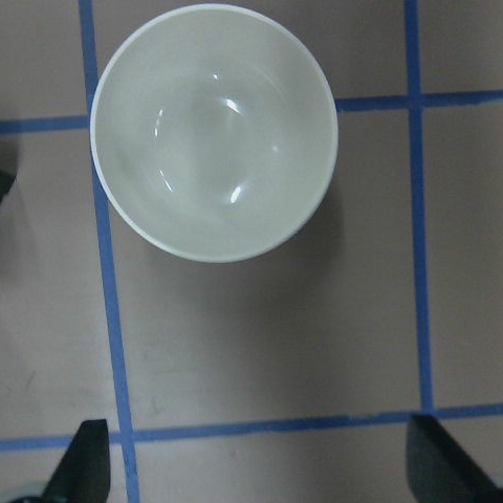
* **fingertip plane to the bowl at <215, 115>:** 21.2 centimeters
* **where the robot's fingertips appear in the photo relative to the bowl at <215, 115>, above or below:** below
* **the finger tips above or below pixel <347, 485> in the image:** above
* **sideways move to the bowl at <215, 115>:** left 1.5 centimeters
